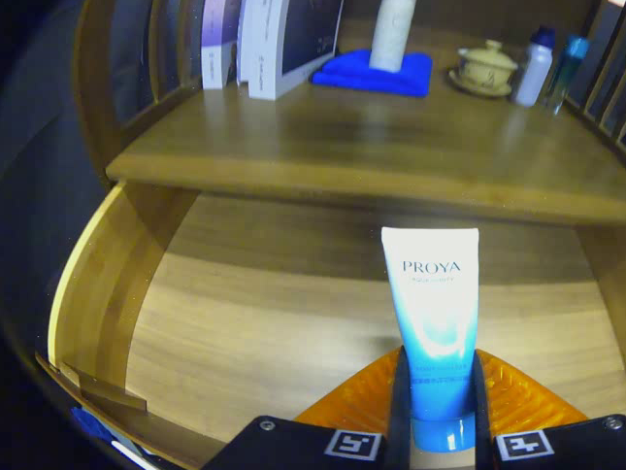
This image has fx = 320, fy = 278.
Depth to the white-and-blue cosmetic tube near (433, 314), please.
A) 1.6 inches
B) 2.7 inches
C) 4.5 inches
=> C) 4.5 inches
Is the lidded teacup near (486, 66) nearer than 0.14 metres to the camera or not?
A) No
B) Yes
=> A) No
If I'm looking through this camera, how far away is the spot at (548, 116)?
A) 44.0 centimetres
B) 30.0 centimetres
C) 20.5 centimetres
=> B) 30.0 centimetres
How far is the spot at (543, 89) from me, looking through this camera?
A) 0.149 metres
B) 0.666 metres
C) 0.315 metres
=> C) 0.315 metres
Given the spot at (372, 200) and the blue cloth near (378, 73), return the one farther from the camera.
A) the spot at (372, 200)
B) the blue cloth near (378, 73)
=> B) the blue cloth near (378, 73)
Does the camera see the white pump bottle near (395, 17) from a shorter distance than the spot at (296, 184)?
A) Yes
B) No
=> B) No
